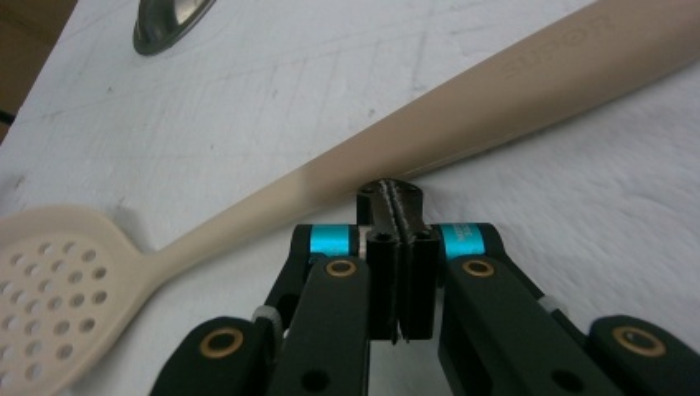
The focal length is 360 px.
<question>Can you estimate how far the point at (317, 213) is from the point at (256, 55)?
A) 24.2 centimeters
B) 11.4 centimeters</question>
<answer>B</answer>
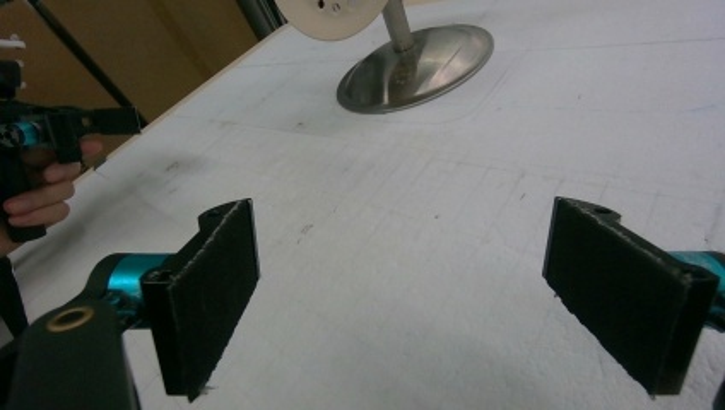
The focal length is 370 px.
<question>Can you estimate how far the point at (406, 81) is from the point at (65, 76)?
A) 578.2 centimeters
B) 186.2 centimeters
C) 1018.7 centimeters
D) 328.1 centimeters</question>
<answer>B</answer>
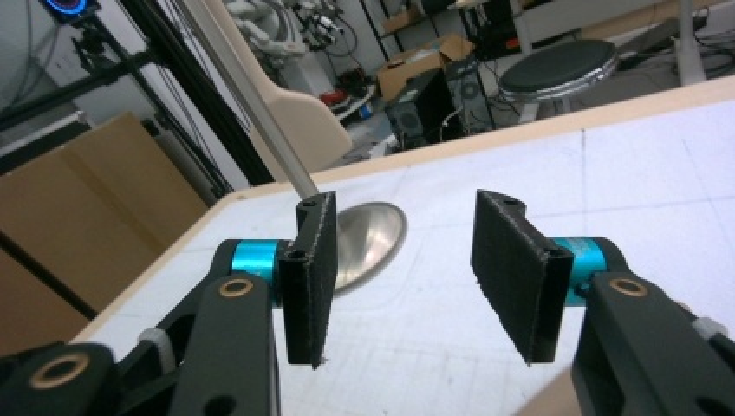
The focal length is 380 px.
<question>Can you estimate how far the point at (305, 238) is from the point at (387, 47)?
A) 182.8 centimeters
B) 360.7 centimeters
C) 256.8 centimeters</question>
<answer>B</answer>
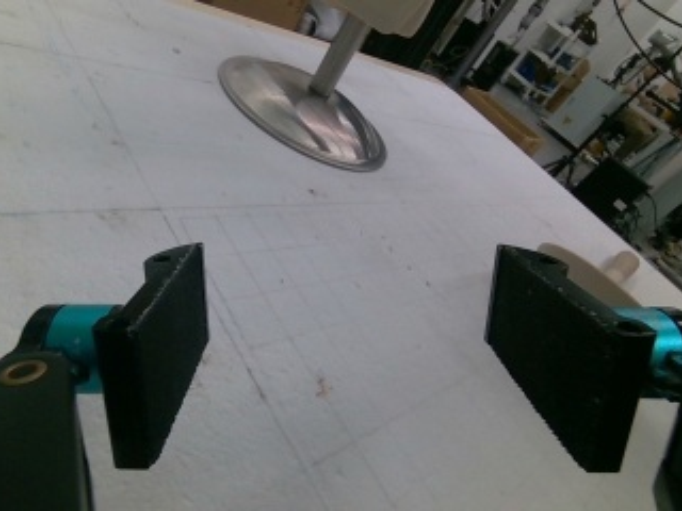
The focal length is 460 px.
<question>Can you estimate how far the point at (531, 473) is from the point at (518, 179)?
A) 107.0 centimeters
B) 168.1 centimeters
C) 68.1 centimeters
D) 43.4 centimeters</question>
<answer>D</answer>
